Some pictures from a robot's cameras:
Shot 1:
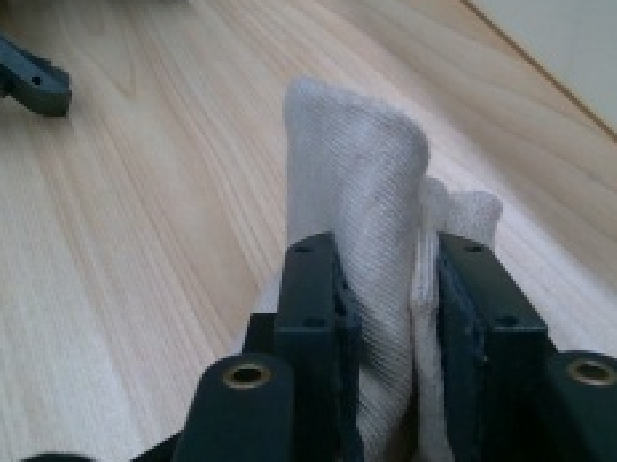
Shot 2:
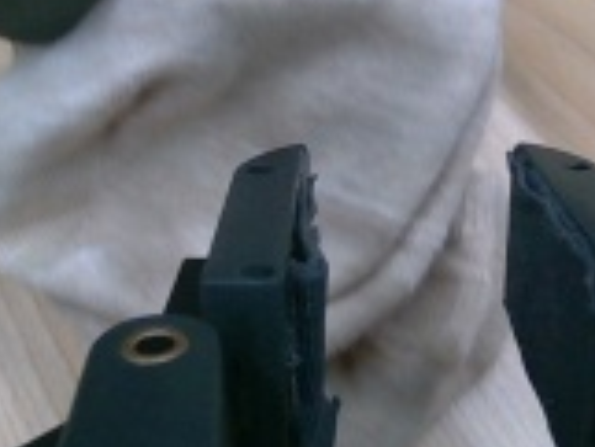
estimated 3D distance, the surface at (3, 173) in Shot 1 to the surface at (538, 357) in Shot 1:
21.1 cm
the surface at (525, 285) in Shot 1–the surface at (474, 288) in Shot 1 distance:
8.8 cm
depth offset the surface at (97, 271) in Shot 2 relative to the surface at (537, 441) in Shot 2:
-3.0 cm
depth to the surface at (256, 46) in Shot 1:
23.7 cm
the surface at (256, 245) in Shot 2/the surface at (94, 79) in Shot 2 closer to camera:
the surface at (256, 245) in Shot 2
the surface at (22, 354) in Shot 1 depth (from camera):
17.5 cm
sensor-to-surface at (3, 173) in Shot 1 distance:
22.1 cm
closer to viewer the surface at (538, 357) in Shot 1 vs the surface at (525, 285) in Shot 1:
the surface at (538, 357) in Shot 1
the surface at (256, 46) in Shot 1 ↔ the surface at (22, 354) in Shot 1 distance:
14.3 cm
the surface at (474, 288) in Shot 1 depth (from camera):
7.9 cm
